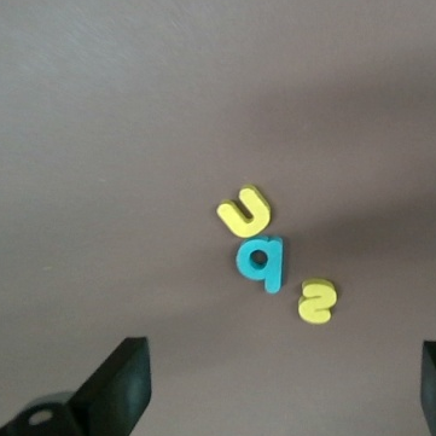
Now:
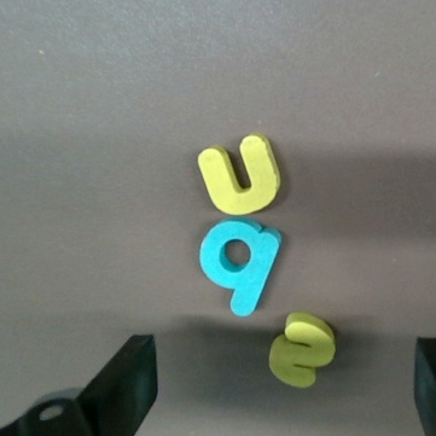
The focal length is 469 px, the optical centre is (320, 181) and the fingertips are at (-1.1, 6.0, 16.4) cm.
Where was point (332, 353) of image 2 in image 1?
[336, 296]
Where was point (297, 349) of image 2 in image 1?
[314, 300]
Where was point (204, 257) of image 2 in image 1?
[241, 267]
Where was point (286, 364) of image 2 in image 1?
[310, 310]
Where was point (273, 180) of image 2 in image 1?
[266, 210]
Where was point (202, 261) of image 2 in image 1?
[240, 269]
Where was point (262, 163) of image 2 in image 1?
[256, 202]
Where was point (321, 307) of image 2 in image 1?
[322, 272]
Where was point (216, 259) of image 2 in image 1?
[248, 265]
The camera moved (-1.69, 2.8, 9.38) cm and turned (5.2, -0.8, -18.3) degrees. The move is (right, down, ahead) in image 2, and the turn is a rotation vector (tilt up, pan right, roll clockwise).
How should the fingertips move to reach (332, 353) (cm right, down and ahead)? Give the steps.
Match in image 1: (336, 296)
Lens distortion: small
With the camera's turn undone = (336, 296) rotated by (-5.2, 0.8, 18.3) degrees = (298, 342)
Disparity in x = 298 - 332 = -34 px
Pixels from centre = 298 - 320 = -22 px
Depth = (focal length × move right - pixels from centre × move ahead) / disparity = (469 × (-1.69) - (-22) × 9.38) / (-34) = (-792.61 - (-206.36)) / (-34) = -586.25 / (-34) = 17.2 cm
Right of the camera = (x - centre x) × depth / focal length = (332 - 320) × 17.2 / 469 = 0.4 cm
Down from the camera = (y - centre y) × depth / focal length = (353 - 181) × 17.2 / 469 = 6.3 cm
From the fingertips = (right, down, depth) - fingertips = (0.4, 6.3, 17.2) - (-1.1, 6.0, 16.4) = (1.5, 0.3, 0.8) cm
Between the fingers? maybe
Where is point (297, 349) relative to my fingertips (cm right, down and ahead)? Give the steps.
Match in image 1: (314, 300)
Lens distortion: small
With the camera's turn undone = (314, 300) rotated by (-5.2, 0.8, 18.3) degrees = (275, 339)
Disparity in x = 275 - 297 = -22 px
Pixels from centre = 275 - 320 = -45 px
Depth = (focal length × move right - pixels from centre × move ahead) / disparity = (469 × (-1.69) - (-45) × 9.38) / (-22) = (-792.61 - (-422.1)) / (-22) = -370.51 / (-22) = 16.8 cm
Right of the camera = (x - centre x) × depth / focal length = (297 - 320) × 16.8 / 469 = -0.8 cm
Down from the camera = (y - centre y) × depth / focal length = (349 - 181) × 16.8 / 469 = 6.0 cm
From the fingertips = (right, down, depth) - fingertips = (-0.8, 6.0, 16.8) - (-1.1, 6.0, 16.4) = (0.3, 0.0, 0.4) cm
Between the fingers? maybe
